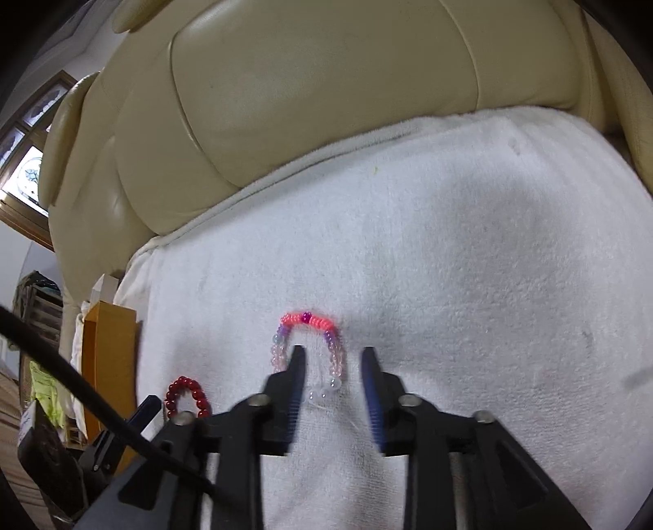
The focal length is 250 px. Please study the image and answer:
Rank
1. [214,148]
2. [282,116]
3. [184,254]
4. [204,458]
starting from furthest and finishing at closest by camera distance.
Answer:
[184,254], [214,148], [282,116], [204,458]

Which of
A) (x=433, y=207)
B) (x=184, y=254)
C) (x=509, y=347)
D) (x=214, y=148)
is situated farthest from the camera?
(x=184, y=254)

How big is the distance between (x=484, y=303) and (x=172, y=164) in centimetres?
33.1

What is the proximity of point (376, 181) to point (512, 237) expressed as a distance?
0.106 meters

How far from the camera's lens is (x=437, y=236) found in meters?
0.139

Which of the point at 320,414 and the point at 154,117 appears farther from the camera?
the point at 154,117

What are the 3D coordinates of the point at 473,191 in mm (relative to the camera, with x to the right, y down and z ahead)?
(93, -63, 137)

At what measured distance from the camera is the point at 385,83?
157 millimetres

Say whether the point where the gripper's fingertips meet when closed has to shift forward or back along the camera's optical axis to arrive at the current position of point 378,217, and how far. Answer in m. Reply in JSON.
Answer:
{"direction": "forward", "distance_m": 0.032}

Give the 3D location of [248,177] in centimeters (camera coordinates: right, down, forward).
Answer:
(-8.5, -11.4, 23.4)

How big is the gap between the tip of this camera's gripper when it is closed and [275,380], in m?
0.039

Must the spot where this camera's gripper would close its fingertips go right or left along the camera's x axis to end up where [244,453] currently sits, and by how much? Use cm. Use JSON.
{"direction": "left", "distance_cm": 2.5}

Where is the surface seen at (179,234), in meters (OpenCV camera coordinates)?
(-0.211, -0.074, 0.301)

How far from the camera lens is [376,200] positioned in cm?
16.8

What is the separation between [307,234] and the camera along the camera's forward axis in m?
0.183

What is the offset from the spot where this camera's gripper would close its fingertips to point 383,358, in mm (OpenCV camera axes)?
(28, 2, 1)

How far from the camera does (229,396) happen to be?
0.529ft

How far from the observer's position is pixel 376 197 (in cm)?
16.8

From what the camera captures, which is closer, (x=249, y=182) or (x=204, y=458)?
(x=204, y=458)

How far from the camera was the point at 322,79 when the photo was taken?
6.26 inches

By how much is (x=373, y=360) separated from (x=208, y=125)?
10.04 inches

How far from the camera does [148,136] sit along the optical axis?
8.44 inches

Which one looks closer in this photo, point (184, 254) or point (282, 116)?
point (282, 116)

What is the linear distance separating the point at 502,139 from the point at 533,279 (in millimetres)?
120

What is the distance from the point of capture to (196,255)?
0.830 feet

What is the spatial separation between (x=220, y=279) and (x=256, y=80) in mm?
189

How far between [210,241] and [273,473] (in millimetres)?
229
